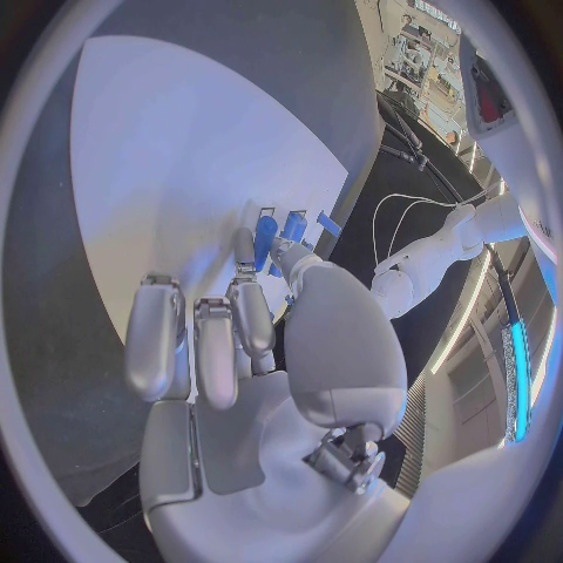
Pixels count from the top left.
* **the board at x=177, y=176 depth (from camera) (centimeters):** 7
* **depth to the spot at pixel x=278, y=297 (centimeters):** 33
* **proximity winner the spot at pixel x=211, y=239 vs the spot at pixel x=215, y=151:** spot at pixel x=215, y=151
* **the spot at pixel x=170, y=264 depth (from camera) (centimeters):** 9
